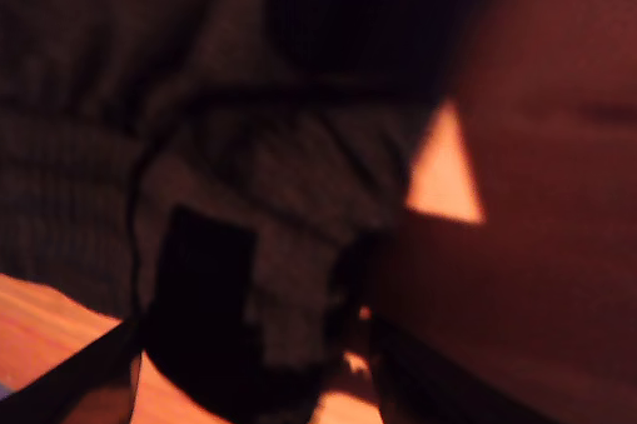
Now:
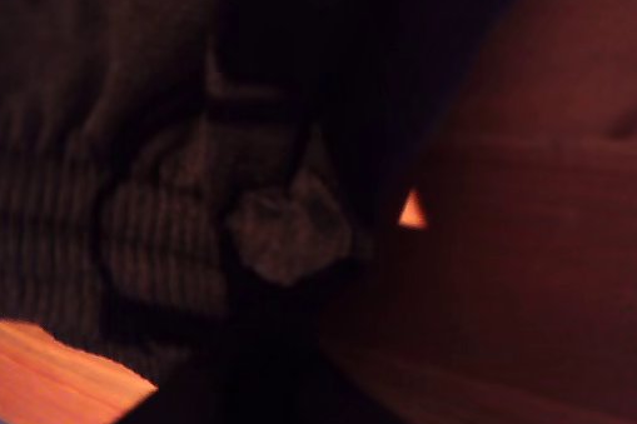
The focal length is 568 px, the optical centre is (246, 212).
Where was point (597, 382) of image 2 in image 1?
[514, 324]
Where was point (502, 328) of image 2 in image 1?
[438, 280]
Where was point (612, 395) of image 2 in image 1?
[527, 335]
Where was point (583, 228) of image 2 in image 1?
[500, 192]
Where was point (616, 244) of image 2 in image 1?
[525, 205]
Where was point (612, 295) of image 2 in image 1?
[523, 248]
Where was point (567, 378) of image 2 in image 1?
[490, 321]
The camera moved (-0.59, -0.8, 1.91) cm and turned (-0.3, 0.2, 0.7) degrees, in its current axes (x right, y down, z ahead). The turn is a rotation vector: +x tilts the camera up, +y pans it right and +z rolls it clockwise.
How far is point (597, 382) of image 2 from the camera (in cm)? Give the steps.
Match in image 1: (514, 324)
Lens distortion: small
Corrected for the turn = (514, 324) rotated by (0.3, -0.2, -0.7) degrees = (513, 317)
Shift in x = 513 - 597 = -84 px
Pixels from centre = 513 - 246 = 267 px
Depth = (focal length * move right - pixels from centre * move ahead) / shift = (568 * (-0.59) - 267 * 1.91) / (-84) = (-335.12 - 509.97) / (-84) = -845.09 / (-84) = 10.1 cm
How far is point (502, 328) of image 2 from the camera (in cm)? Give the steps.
Match in image 1: (438, 280)
Lens distortion: small
Corrected for the turn = (438, 280) rotated by (0.3, -0.2, -0.7) degrees = (436, 275)
Shift in x = 436 - 502 = -66 px
Pixels from centre = 436 - 246 = 190 px
Depth = (focal length * move right - pixels from centre * move ahead) / shift = (568 * (-0.59) - 190 * 1.91) / (-66) = (-335.12 - 362.9) / (-66) = -698.02 / (-66) = 10.6 cm
